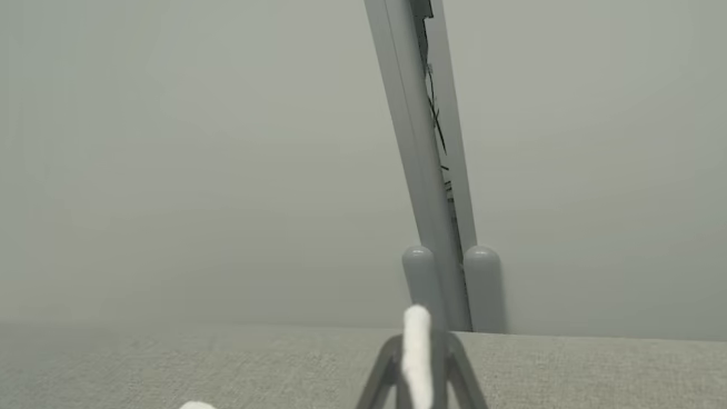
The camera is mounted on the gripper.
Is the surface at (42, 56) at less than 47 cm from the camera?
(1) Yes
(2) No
2
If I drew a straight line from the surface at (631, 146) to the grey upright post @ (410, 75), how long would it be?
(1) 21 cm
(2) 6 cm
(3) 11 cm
1
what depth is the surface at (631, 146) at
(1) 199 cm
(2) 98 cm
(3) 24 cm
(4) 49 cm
4
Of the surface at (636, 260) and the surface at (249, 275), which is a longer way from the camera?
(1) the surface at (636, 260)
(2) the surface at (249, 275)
2
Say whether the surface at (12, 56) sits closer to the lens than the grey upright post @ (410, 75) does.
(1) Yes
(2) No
2
